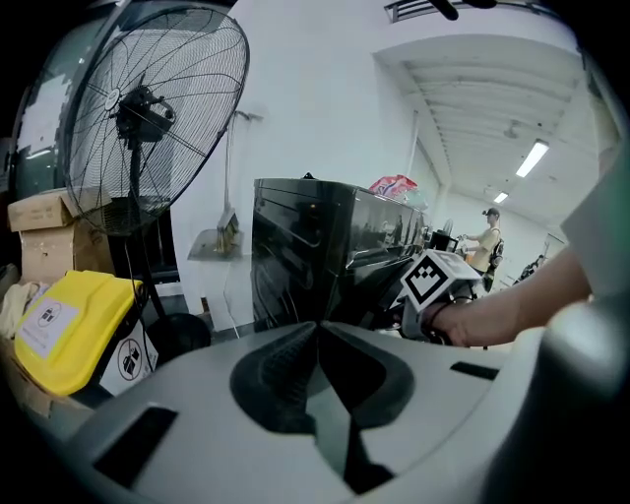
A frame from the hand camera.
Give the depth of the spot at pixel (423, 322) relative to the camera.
16.7 cm
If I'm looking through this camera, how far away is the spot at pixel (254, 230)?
54.5 cm
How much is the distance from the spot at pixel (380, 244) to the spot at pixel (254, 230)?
45.9 cm
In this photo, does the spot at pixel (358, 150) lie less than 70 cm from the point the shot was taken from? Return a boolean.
false
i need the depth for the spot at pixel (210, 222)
64.9 cm
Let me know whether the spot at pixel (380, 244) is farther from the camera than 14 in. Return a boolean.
false
